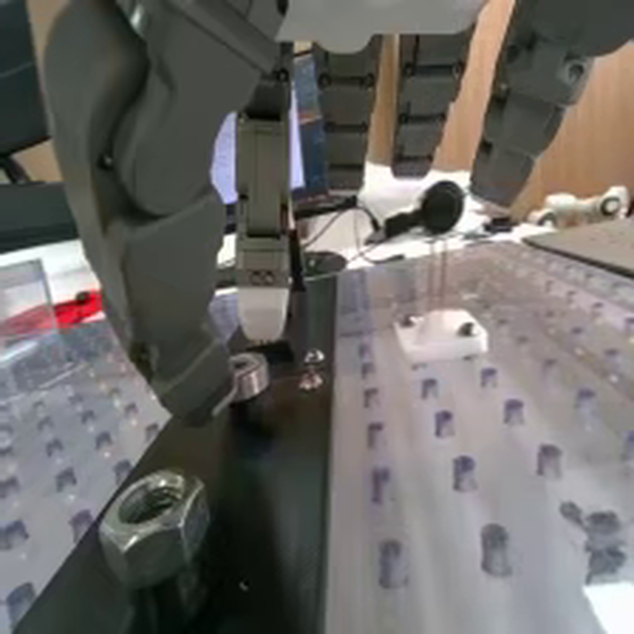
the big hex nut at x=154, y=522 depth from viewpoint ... 0.07 meters
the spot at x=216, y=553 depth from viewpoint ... 0.09 meters
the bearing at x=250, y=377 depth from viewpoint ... 0.14 meters
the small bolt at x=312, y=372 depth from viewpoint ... 0.18 meters
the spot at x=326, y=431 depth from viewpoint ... 0.13 meters
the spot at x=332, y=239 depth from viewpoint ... 1.17 meters
